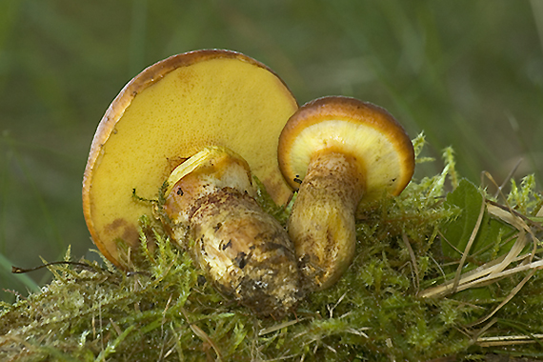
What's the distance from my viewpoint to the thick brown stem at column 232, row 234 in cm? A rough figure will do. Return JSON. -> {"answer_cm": 18}
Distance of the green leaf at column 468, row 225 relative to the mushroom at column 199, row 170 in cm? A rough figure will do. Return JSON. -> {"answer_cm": 9}
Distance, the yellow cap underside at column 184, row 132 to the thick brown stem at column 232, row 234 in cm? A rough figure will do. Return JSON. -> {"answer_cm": 5}
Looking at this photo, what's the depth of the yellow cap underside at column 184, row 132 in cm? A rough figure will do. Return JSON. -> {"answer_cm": 20}
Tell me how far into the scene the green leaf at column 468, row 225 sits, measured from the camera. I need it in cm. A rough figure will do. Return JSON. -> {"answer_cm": 19}
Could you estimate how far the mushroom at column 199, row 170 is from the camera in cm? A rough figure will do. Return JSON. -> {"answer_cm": 20}
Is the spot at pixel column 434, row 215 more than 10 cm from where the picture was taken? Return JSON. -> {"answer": true}
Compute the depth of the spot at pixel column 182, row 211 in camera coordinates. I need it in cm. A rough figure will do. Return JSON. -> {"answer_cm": 19}
